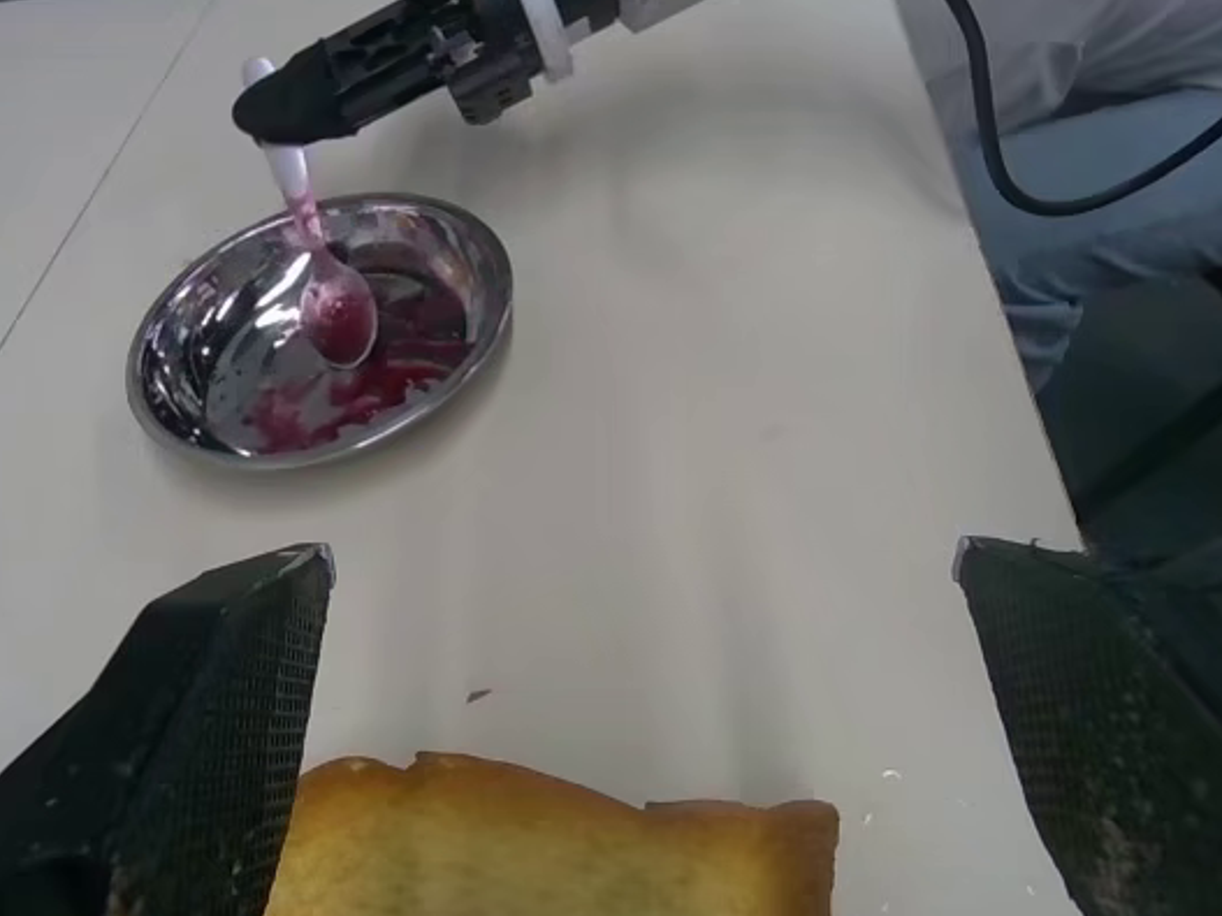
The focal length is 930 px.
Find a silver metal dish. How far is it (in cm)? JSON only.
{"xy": [230, 388], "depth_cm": 33.4}
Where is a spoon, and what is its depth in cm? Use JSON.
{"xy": [337, 307], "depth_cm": 32.9}
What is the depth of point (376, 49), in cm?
30.6
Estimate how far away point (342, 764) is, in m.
0.226
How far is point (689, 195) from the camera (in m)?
0.369
